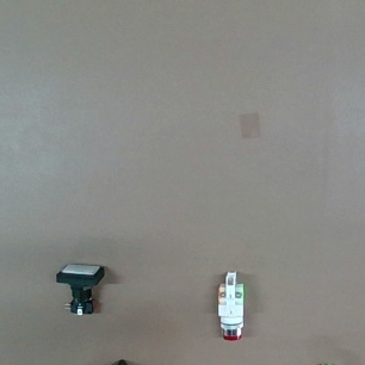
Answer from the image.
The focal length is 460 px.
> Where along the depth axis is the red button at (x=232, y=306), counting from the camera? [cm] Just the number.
54.5
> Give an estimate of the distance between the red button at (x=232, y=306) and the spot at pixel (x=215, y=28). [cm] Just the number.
33.7
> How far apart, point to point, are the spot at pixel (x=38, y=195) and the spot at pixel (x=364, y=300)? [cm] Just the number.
43.6
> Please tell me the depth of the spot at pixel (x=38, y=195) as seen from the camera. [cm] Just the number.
61.6
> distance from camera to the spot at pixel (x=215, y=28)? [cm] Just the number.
57.8
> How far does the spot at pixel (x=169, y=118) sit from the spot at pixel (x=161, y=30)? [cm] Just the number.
10.6
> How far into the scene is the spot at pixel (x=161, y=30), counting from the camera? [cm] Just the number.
58.8
